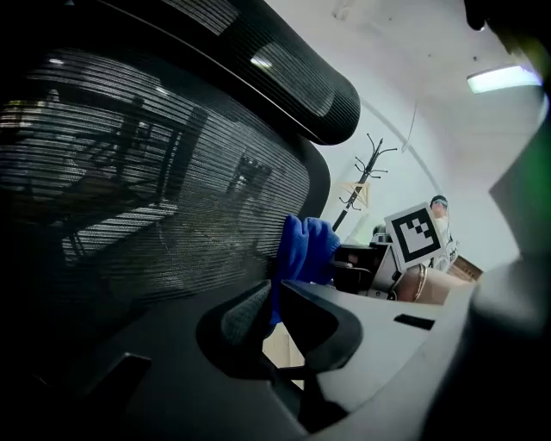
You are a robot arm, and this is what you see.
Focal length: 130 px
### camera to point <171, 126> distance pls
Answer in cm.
7.7

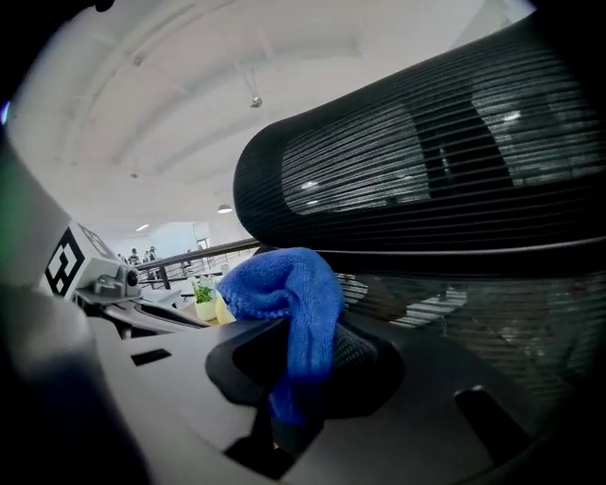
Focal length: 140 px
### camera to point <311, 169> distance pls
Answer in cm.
10.0

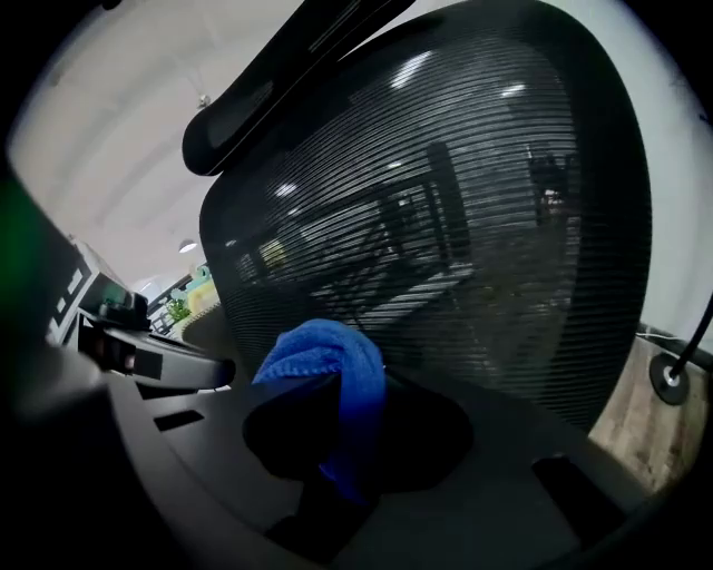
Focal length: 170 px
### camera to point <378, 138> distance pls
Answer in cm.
10.4

